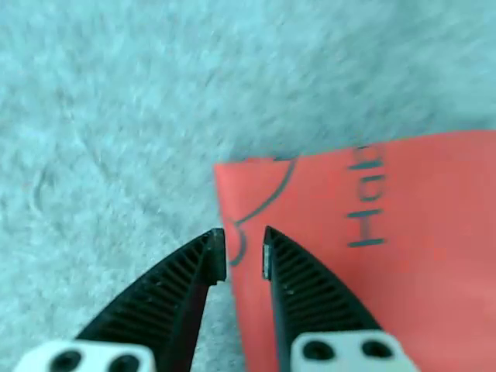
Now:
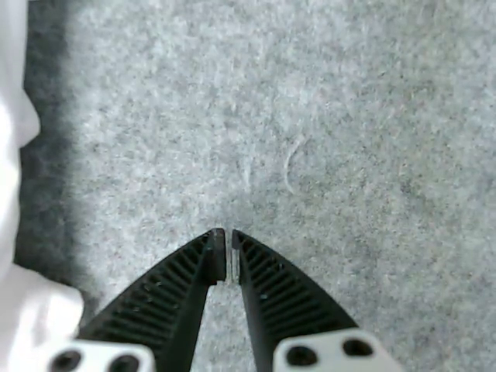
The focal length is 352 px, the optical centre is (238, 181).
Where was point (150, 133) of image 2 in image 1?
out of view
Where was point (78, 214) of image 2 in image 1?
out of view
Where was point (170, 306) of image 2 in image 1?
on the gripper
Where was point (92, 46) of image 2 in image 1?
out of view
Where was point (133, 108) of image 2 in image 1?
out of view
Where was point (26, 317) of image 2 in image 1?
out of view
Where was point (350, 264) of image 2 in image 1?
hidden
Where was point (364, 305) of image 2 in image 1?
hidden
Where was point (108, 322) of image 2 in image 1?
on the gripper
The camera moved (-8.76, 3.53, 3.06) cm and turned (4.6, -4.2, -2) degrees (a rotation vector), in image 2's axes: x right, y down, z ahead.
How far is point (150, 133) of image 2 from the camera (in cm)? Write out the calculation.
In image 1: out of view, so can't triangulate
Estimated depth ≈ 12.8 cm
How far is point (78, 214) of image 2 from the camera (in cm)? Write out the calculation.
In image 1: out of view, so can't triangulate
Estimated depth ≈ 13.0 cm
